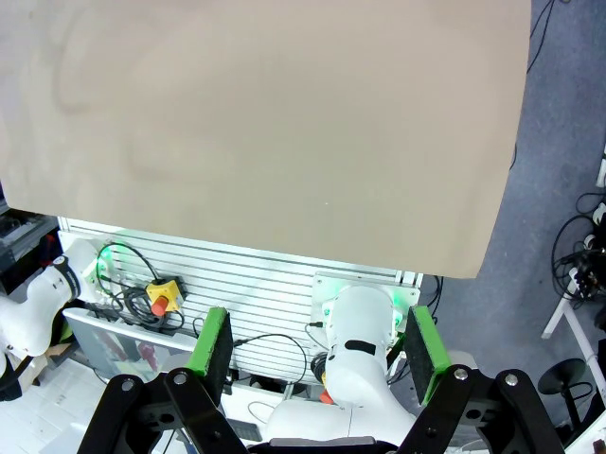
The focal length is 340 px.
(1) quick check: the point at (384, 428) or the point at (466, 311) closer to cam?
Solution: point at (384, 428)
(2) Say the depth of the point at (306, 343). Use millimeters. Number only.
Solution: 886
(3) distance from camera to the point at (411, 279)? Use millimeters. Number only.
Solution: 724
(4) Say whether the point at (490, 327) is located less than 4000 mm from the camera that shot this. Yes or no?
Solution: yes
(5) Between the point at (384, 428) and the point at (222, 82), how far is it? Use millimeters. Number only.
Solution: 590
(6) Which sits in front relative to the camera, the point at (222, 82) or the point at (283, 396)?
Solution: point at (222, 82)
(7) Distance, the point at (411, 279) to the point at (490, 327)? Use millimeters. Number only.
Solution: 1286
